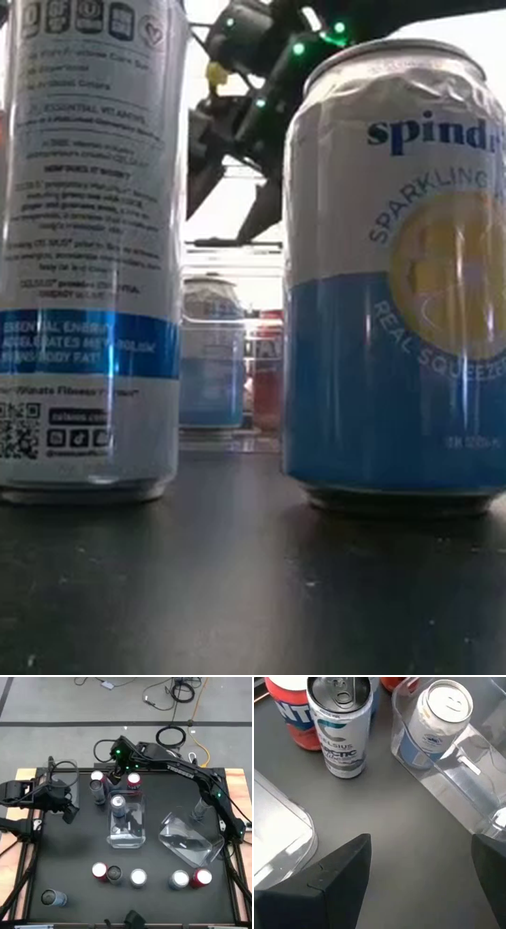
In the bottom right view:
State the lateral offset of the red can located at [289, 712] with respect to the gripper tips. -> Left: 13.5 centimetres
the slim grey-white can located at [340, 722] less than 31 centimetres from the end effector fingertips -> Yes
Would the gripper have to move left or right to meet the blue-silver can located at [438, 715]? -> Right
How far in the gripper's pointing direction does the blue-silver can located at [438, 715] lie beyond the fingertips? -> 16.7 centimetres
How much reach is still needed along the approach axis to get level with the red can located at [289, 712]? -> 17.0 centimetres
